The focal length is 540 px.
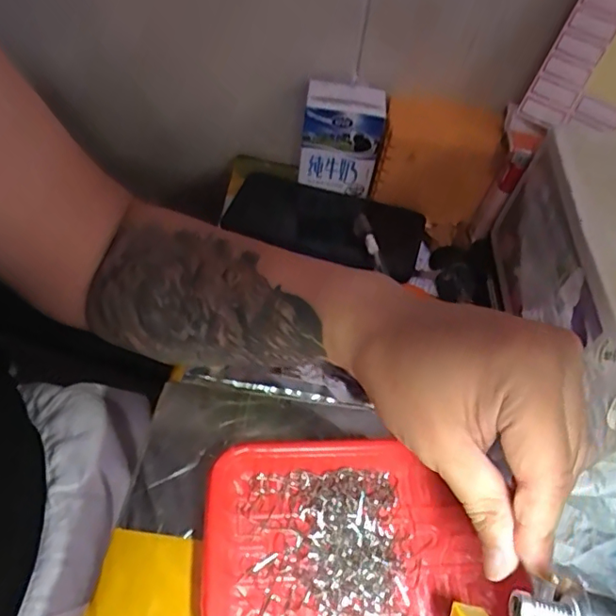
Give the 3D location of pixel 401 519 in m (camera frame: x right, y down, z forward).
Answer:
(0.054, 0.122, 0.311)

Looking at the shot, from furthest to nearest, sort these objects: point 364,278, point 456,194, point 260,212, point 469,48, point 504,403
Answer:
1. point 260,212
2. point 456,194
3. point 469,48
4. point 364,278
5. point 504,403

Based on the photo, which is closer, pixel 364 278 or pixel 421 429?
pixel 421 429

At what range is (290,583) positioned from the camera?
282 millimetres

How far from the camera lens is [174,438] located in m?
0.330

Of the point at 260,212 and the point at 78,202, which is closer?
the point at 78,202

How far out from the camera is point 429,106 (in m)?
0.622

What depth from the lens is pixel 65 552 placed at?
0.332m

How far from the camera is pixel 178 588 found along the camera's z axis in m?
0.276

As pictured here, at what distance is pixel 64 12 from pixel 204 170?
207mm

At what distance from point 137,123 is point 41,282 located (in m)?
0.323

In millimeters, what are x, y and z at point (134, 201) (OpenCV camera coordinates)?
(-127, -78, 393)

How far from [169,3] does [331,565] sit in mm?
489

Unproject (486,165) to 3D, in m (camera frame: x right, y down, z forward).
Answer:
(0.147, -0.118, 0.444)

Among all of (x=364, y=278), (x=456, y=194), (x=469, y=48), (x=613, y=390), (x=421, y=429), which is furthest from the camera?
(x=456, y=194)

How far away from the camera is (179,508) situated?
304 mm

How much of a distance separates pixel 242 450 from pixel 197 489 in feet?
0.116

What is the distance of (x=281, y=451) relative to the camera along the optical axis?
0.313 metres

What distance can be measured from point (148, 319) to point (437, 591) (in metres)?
0.229

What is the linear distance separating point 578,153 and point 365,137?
17.0 centimetres

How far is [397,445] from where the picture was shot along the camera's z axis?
1.087ft

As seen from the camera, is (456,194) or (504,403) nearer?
(504,403)

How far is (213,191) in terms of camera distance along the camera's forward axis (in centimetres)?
59.5
